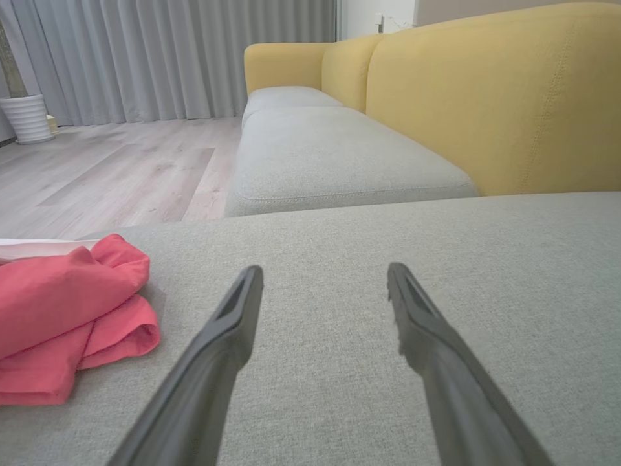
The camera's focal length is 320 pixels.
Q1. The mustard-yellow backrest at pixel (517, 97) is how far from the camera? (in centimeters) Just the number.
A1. 62.8

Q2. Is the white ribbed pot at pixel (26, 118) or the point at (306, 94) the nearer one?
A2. point at (306, 94)

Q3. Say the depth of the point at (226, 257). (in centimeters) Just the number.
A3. 35.9

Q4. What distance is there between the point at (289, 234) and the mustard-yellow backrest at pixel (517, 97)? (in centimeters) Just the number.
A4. 57.3

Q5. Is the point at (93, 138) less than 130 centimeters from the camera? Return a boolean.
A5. false

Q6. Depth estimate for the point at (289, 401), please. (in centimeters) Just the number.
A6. 20.4

